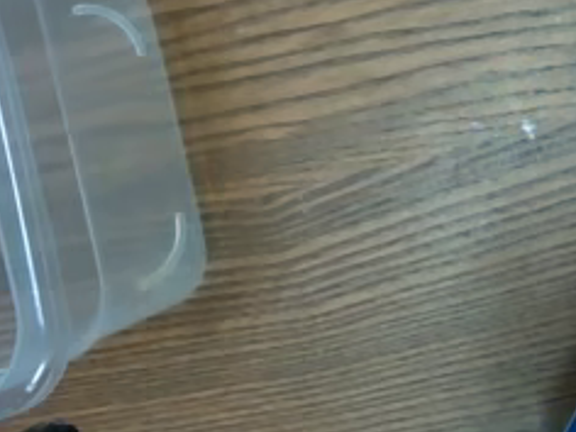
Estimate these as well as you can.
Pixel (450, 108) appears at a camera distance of 9.6 in.
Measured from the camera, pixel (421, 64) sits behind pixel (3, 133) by 2.5 in.
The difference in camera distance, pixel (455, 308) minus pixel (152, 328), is -1.6 in.
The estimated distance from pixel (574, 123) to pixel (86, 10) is 5.8 in.
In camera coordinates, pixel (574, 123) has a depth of 9.1 in.
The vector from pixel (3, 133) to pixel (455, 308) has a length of 5.4 in.
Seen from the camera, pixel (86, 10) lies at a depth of 9.5 in.
